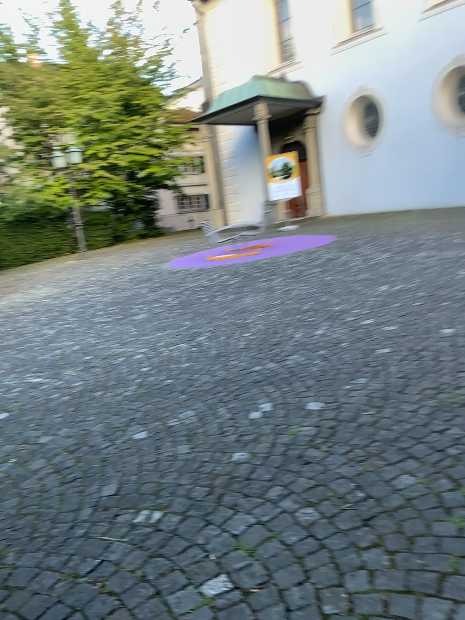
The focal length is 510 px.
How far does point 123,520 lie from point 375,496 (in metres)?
1.08

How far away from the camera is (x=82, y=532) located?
222 cm

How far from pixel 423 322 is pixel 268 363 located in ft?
4.50

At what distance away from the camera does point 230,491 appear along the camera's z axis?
232 centimetres

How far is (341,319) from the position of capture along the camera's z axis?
4.74m

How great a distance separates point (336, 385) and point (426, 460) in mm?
1082

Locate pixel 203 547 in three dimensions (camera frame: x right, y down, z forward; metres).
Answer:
(-0.11, 0.93, 1.97)

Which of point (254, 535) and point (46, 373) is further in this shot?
point (46, 373)

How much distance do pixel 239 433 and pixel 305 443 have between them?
0.41 m

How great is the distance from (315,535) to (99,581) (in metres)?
0.81

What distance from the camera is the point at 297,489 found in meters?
2.23

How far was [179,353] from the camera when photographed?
454cm

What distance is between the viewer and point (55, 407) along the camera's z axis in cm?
383

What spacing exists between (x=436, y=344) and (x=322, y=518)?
210cm

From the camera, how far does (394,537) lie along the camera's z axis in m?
1.80

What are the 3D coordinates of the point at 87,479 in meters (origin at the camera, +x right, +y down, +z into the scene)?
(-0.75, 0.92, 2.67)

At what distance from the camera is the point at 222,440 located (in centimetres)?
283

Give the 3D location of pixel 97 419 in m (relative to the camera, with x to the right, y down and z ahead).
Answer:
(-0.90, 0.78, 3.45)

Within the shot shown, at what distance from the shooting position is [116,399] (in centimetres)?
374
